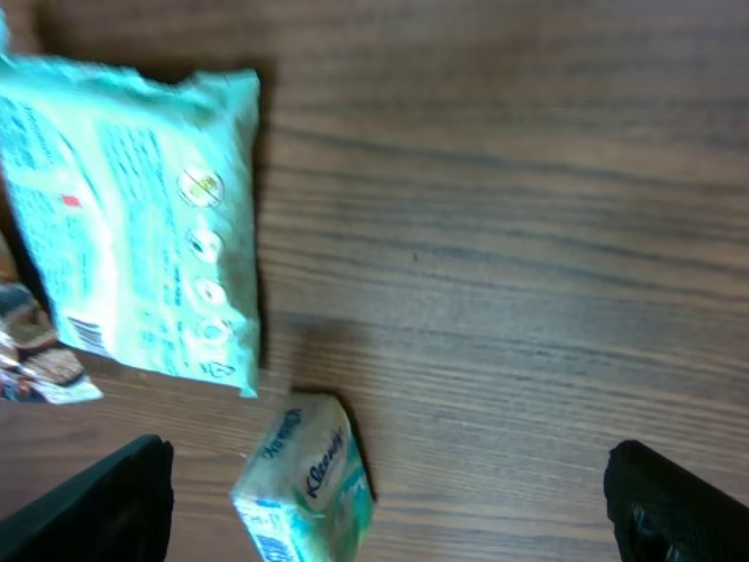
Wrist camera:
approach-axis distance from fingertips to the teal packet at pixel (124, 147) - 6.4cm
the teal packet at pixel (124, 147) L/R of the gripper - Left
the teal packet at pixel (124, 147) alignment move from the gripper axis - Left by 7.4cm; up by 4.7cm
